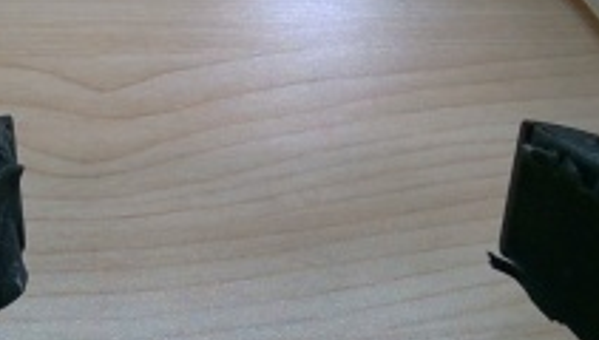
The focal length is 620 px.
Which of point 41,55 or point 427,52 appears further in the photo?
point 427,52

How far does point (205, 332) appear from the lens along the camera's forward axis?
123 millimetres

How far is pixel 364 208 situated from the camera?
0.150 metres

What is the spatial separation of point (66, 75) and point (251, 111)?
0.052 meters

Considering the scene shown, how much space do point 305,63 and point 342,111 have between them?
0.81 inches

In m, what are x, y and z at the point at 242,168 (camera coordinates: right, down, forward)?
(-0.014, 0.000, 0.152)

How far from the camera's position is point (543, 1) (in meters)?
0.217

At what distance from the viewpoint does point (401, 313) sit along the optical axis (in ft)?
0.440

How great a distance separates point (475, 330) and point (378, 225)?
0.030 metres

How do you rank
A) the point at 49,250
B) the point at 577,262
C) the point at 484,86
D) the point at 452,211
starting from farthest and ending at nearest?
the point at 484,86, the point at 452,211, the point at 49,250, the point at 577,262

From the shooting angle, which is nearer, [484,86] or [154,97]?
[154,97]

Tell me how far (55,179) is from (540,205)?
0.102 metres

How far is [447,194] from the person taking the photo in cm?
15.7

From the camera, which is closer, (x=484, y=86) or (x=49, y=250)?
(x=49, y=250)

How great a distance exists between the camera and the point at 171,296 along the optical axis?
0.417 ft

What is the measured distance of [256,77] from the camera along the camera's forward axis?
173mm

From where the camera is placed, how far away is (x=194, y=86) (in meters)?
0.167

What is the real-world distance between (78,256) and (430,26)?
129mm

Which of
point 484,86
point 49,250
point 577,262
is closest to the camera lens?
point 577,262

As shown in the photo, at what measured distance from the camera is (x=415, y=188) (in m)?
0.156

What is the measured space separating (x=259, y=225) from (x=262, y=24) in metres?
0.074

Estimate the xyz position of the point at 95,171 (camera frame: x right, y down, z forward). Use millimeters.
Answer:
(-49, 0, 143)

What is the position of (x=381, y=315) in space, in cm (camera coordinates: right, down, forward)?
(1.6, 3.0, 13.3)
